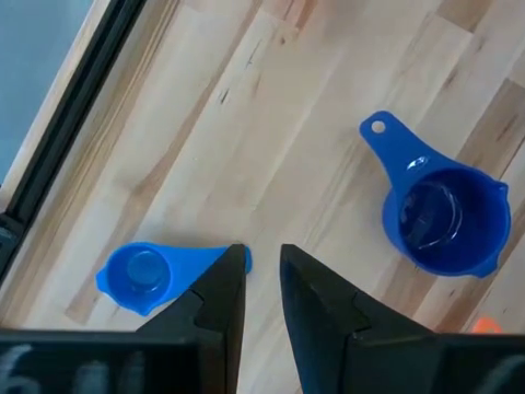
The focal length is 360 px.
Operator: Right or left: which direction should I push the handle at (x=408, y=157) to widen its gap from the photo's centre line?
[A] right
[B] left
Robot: [A] right
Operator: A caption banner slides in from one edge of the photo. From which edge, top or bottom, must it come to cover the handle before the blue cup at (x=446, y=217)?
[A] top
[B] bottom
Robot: [A] top
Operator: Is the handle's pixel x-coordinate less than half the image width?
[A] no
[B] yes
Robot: [A] no
